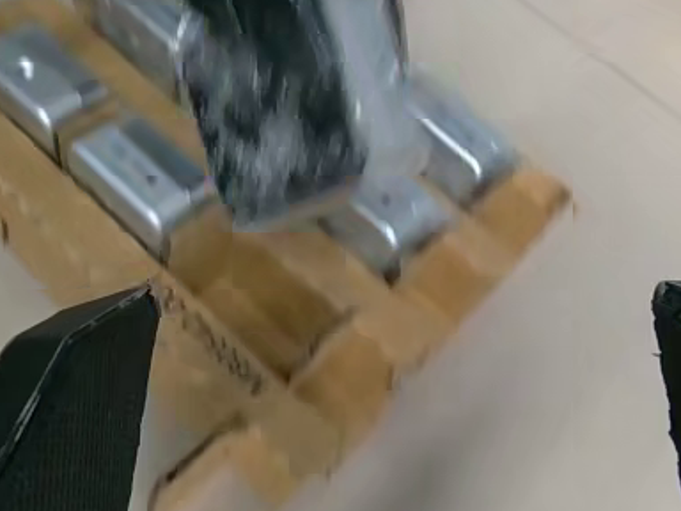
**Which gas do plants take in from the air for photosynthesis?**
Carbon dioxide

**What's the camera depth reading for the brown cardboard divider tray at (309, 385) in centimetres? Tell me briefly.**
About 19.6 centimeters from the camera.

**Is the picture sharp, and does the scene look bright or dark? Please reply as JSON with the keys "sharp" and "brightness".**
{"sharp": false, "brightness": "bright"}

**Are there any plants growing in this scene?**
No, none in view

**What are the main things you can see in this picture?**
Cardboard divider, shiny metallic blocks, a blurry dark object, black gripper fingers, pale surface

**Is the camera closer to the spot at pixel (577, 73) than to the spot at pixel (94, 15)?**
No

